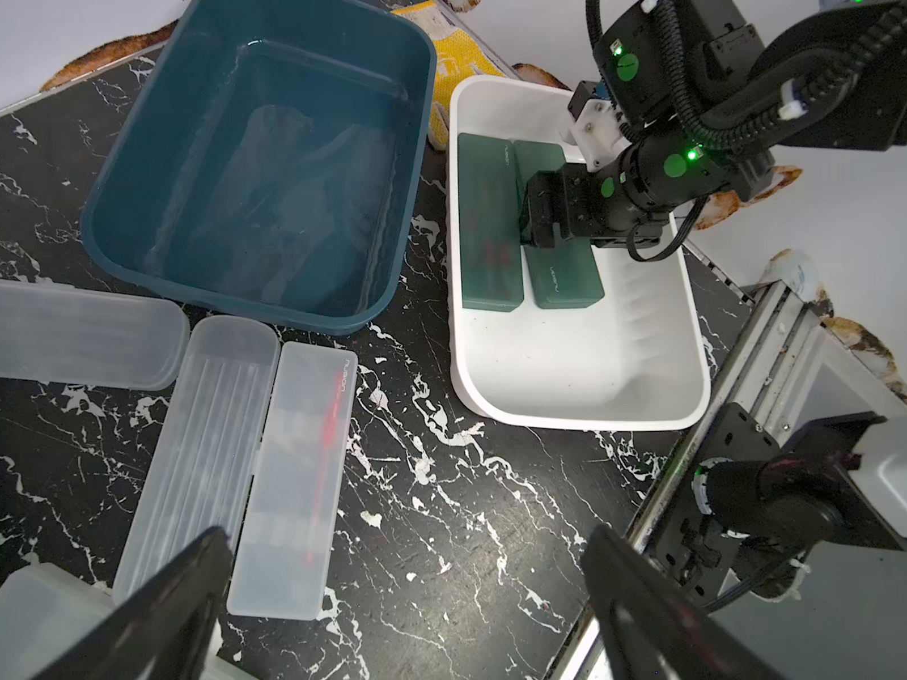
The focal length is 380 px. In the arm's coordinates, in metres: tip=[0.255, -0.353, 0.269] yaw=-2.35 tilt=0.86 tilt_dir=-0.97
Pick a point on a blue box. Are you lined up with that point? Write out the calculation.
Blue box: at (115, 206)
Where the gripper would land if lowered vertically: (349, 505)
Gap right in the picture ≈ -0.204 m
Gap up in the picture ≈ 0.215 m
Picture right, in the arm's axes = (cos(yaw), sin(yaw)) = (cos(-2.35), sin(-2.35)) = (-0.703, -0.711)
Picture up, in the arm's axes = (-sin(yaw), cos(yaw)) = (0.711, -0.703)
Move = gap right * picture right + gap up * picture up = -0.204 * (-0.703, -0.711) + 0.215 * (0.711, -0.703) = (0.296, -0.006) m
Target = tip + move = (0.255, -0.353) + (0.296, -0.006) = (0.551, -0.359) m
Distance to move = sqrt(0.296^2 + (-0.006)^2) = 0.296 m
Lined up (within 0.02 m)? 0.296 >= 0.02, so no
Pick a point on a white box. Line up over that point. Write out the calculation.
White box: at (585, 364)
Where the gripper would land if lowered vertically: (349, 505)
Gap right in the picture ≈ 0.243 m
Gap up in the picture ≈ 0.127 m
Picture right, in the arm's axes = (cos(yaw), sin(yaw)) = (cos(-2.35), sin(-2.35)) = (-0.703, -0.711)
Picture up, in the arm's axes = (-sin(yaw), cos(yaw)) = (0.711, -0.703)
Move = gap right * picture right + gap up * picture up = 0.243 * (-0.703, -0.711) + 0.127 * (0.711, -0.703) = (-0.081, -0.262) m
Target = tip + move = (0.255, -0.353) + (-0.081, -0.262) = (0.174, -0.615) m
Distance to move = sqrt((-0.081)^2 + (-0.262)^2) = 0.274 m
Lined up before the move (within 0.02 m)? 0.274 >= 0.02, so no
